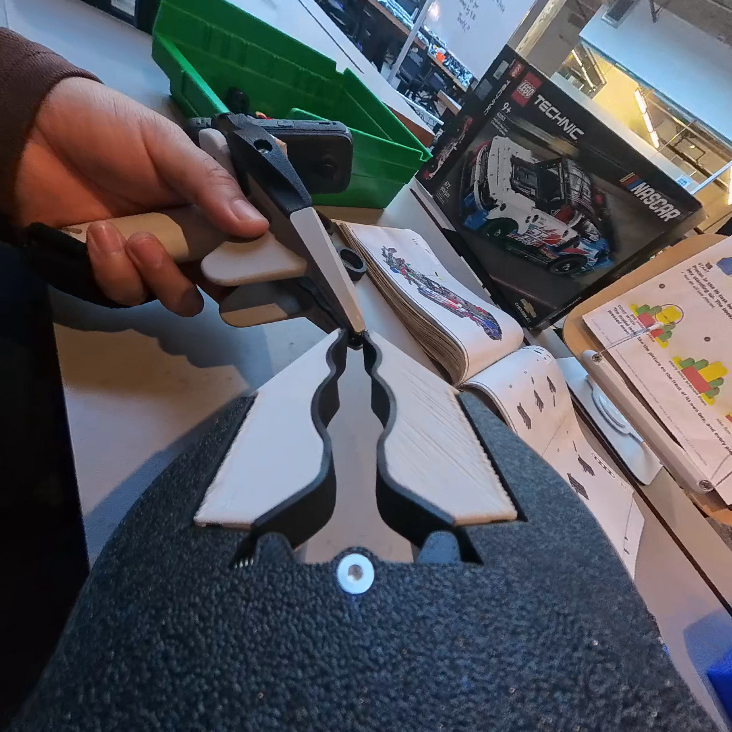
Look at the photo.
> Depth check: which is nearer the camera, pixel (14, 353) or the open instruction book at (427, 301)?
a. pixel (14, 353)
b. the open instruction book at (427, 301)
a.
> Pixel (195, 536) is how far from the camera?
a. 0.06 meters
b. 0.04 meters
a.
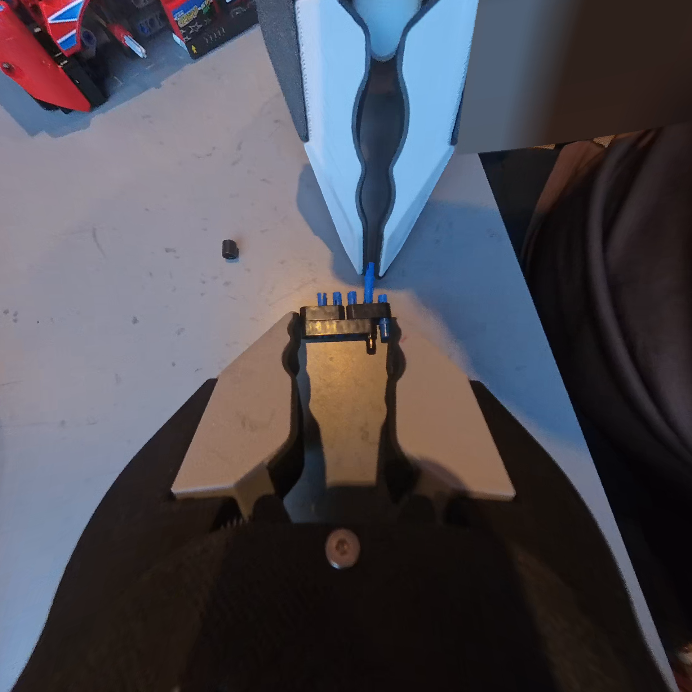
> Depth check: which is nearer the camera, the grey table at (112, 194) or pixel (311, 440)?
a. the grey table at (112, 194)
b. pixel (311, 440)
b.
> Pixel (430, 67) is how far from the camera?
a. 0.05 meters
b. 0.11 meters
b.
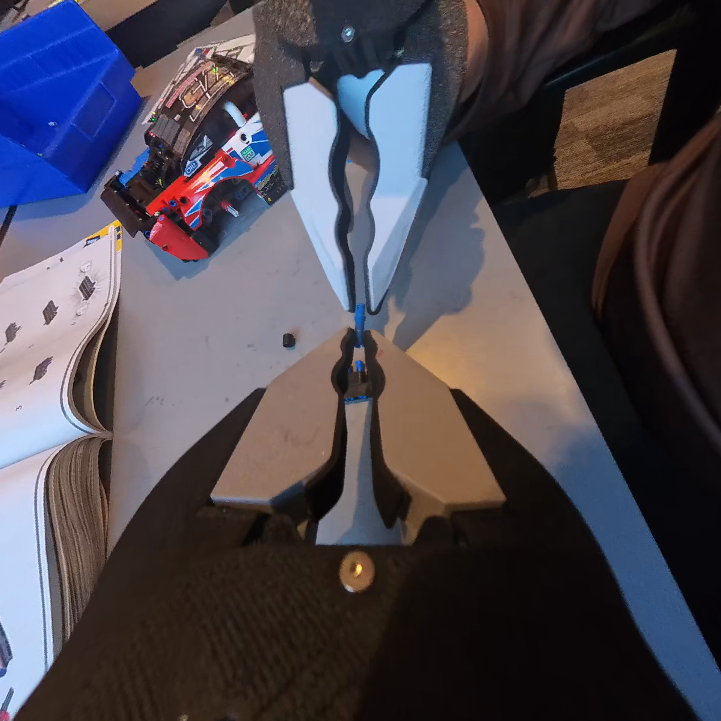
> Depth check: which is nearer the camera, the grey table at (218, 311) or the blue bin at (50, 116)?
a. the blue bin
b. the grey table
b.
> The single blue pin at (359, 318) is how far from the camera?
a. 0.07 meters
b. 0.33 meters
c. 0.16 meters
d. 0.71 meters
c.
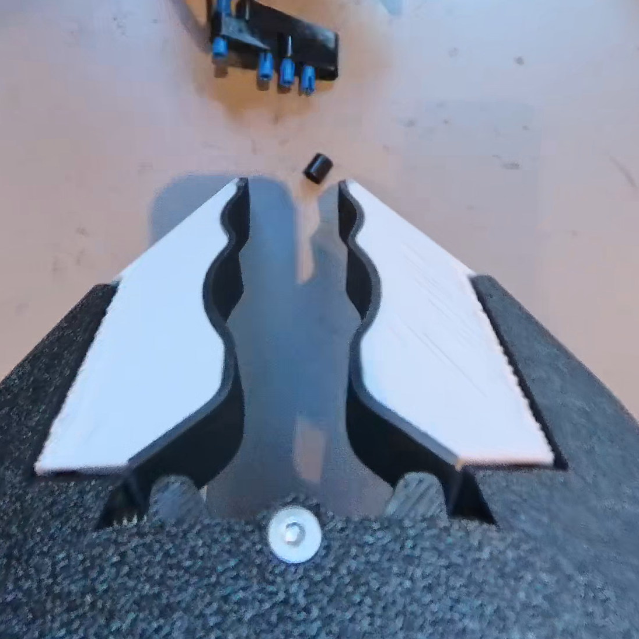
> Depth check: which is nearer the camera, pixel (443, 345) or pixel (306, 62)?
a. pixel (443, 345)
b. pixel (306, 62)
a.
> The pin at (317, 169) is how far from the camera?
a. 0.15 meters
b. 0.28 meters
a.
